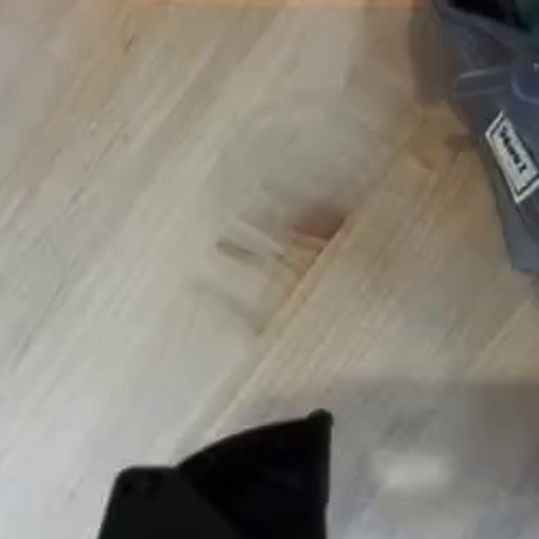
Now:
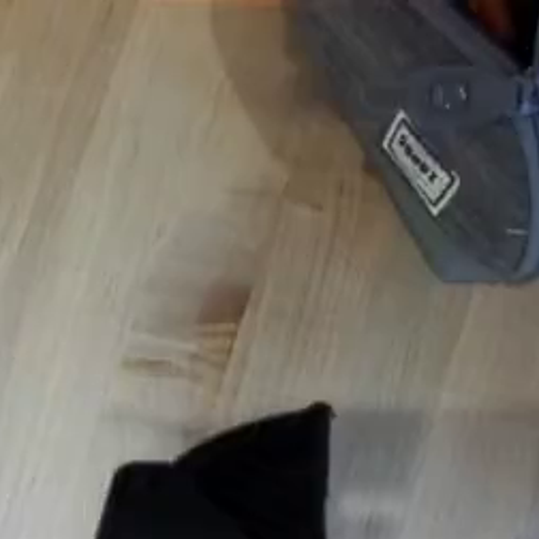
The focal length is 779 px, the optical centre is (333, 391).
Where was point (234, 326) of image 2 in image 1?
[322, 242]
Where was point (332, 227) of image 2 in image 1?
[435, 187]
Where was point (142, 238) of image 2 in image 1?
[272, 142]
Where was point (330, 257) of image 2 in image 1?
[424, 213]
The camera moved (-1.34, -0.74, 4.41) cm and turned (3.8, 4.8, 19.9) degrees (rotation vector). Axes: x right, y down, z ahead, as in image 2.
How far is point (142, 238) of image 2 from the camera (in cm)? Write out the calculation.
Same point in image 1: (272, 142)
Lens distortion: small
With the camera's turn undone = (272, 142) rotated by (-3.8, -4.8, -19.9) degrees = (136, 240)
Shift in x = 136 - 142 = -6 px, too small to triangulate
Depth by eye ≈ 34.5 cm
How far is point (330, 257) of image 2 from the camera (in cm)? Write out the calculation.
Same point in image 1: (424, 213)
Lens distortion: small
With the camera's turn undone = (424, 213) rotated by (-3.8, -4.8, -19.9) degrees = (303, 257)
Shift in x = 303 - 330 = -27 px
Pixels from centre = 303 - 333 = -30 px
Depth = (focal length × move right - pixels from centre × move ahead) / shift = (779 × (-1.34) - (-30) × 4.41) / (-27) = (-1043.86 - (-132.3)) / (-27) = -911.56 / (-27) = 33.8 cm
